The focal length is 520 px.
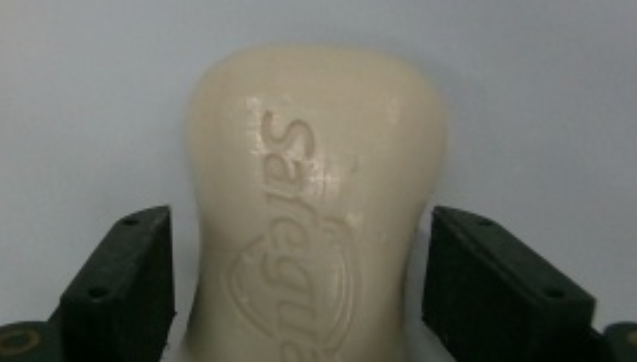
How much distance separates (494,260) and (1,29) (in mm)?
129

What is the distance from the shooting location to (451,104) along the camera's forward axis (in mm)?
129

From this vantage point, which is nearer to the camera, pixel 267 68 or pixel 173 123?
pixel 267 68

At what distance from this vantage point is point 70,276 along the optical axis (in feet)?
0.388

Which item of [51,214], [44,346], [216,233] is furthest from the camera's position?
[51,214]

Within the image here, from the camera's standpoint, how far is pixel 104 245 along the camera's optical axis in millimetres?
79

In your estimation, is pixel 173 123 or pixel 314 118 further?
pixel 173 123

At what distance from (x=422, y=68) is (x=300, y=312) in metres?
0.076

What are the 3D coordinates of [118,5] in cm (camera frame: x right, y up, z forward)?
(-5.1, 4.5, 13.1)

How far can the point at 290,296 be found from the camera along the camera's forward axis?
0.077 metres

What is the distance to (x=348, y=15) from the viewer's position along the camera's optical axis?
132 millimetres

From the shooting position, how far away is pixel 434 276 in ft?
0.307

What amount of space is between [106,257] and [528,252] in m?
0.063

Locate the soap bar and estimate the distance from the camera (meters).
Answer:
[312,272], 0.077 meters

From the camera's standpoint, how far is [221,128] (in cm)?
8.2

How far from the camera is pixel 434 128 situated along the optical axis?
0.291 ft

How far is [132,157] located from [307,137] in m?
0.061

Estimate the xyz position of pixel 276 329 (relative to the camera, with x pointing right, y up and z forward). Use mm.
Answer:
(-6, -22, 76)
